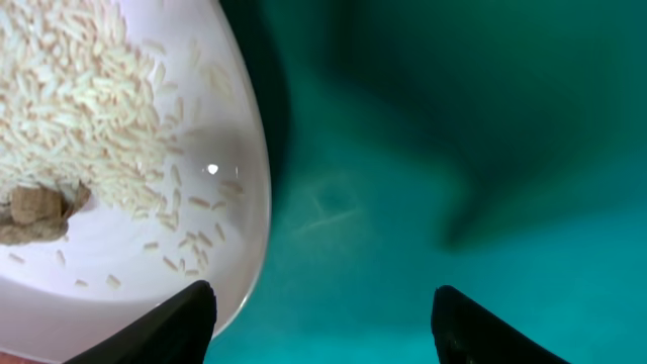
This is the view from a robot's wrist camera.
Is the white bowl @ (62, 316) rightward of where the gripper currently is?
no
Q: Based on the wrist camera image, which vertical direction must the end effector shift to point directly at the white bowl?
down
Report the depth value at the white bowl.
around 138mm
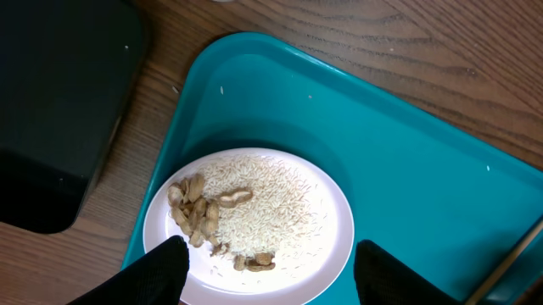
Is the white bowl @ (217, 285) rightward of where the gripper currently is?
no
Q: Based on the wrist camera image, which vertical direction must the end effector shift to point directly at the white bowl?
down
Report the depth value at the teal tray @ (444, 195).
around 265mm
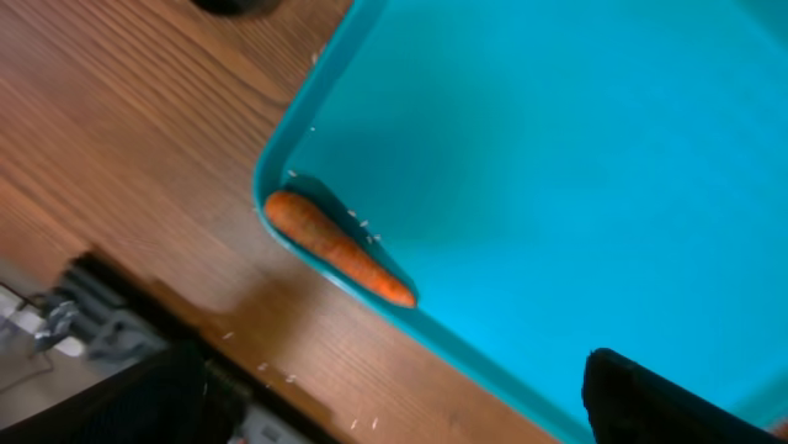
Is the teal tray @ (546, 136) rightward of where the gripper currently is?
yes
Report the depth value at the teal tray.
around 256mm
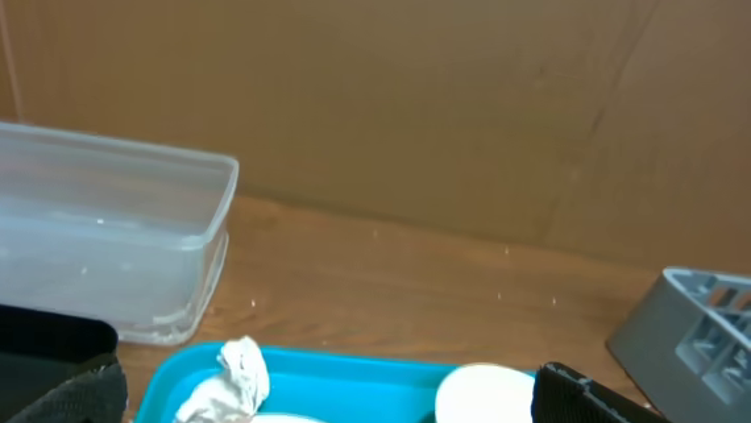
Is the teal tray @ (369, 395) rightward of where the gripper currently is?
yes
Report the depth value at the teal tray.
around 350mm
